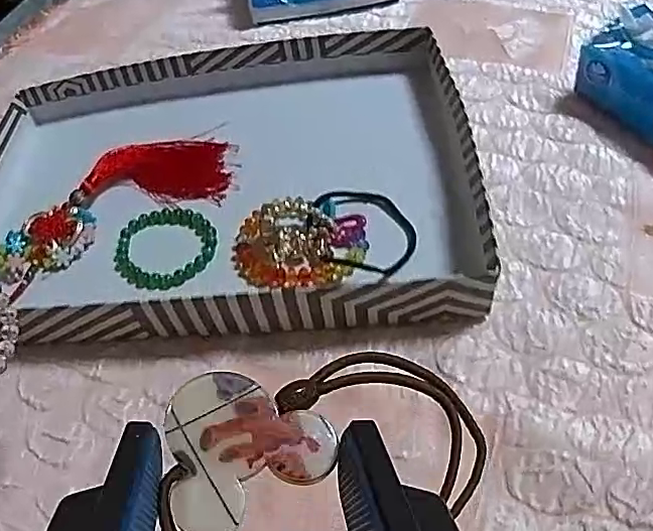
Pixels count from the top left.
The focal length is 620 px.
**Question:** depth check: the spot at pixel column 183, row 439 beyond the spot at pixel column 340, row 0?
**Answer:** no

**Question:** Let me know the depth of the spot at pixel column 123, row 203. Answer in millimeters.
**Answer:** 396 millimeters.

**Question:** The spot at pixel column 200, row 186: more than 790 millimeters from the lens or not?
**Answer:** no

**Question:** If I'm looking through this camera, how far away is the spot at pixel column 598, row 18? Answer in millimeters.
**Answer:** Looks like 492 millimeters.

